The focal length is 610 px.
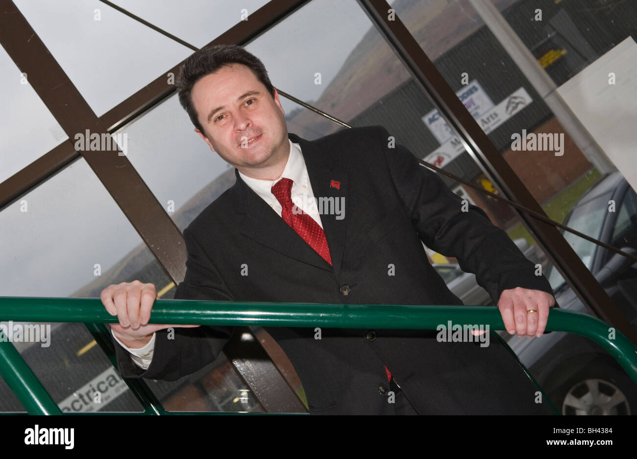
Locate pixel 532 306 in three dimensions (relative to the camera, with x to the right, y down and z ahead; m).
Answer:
(0.46, 0.17, 1.31)

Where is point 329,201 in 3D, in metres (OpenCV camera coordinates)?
(0.03, -0.08, 1.71)

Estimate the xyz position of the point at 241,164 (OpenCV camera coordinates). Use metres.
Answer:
(-0.23, -0.19, 1.80)

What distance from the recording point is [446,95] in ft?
9.33

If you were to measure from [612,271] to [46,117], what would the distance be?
105 inches

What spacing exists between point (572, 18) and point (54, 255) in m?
2.66

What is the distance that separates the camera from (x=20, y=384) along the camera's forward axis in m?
1.19

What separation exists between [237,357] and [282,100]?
46.1 inches

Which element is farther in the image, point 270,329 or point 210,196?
point 210,196

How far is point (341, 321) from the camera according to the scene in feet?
4.11

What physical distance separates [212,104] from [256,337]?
1.09m

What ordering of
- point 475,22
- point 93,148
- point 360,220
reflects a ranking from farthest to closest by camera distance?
point 475,22 > point 93,148 > point 360,220

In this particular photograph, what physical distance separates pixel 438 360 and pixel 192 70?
45.3 inches

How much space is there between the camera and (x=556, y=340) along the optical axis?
3.09m

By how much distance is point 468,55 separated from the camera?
116 inches

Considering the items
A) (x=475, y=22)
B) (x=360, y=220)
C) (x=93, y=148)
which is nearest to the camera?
(x=360, y=220)

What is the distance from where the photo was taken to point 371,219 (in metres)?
1.70

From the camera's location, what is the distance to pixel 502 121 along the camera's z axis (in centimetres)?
292

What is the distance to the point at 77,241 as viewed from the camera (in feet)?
8.42

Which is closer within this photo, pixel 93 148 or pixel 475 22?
pixel 93 148

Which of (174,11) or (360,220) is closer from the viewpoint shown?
(360,220)

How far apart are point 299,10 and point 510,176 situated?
1254 millimetres

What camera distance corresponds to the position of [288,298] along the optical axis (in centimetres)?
168
